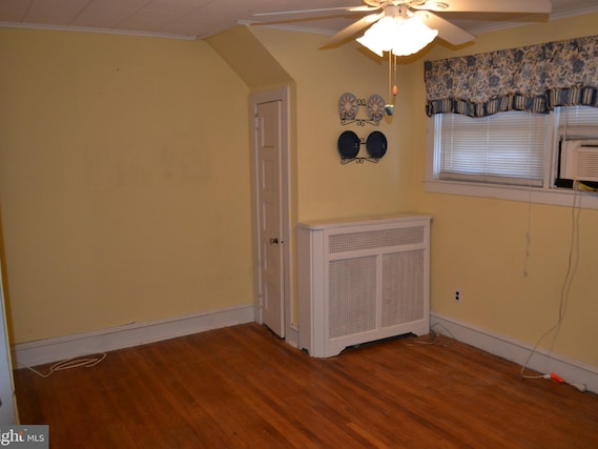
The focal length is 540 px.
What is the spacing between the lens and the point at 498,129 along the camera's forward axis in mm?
3932

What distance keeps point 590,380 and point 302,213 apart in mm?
2234

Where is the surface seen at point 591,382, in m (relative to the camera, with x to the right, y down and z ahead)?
(1.86, 1.00, 3.42)

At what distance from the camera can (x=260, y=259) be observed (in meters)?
4.71

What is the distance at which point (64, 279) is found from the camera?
4.03m

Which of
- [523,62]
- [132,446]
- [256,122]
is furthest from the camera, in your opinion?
[256,122]

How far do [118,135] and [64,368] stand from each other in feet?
5.71

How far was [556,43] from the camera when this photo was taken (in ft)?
11.2

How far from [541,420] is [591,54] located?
2183mm

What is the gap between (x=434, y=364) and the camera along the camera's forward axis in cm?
390

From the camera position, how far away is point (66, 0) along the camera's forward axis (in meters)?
3.09

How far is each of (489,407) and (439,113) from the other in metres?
2.21

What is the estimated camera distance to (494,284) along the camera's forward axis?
401cm

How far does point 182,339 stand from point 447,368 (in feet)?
6.92

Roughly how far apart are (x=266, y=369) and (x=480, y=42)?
2818 mm

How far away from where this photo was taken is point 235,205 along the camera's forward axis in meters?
4.67

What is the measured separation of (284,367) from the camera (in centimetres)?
390

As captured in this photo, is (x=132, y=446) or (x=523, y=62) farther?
(x=523, y=62)

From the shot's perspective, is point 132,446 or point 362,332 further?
point 362,332

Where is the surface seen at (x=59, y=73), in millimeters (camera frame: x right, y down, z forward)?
(-1675, -1059, 3845)

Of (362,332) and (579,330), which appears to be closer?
(579,330)

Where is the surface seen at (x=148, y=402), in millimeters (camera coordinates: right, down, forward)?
(-944, 1117, 3442)

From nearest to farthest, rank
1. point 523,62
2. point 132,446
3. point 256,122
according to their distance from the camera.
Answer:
point 132,446 → point 523,62 → point 256,122
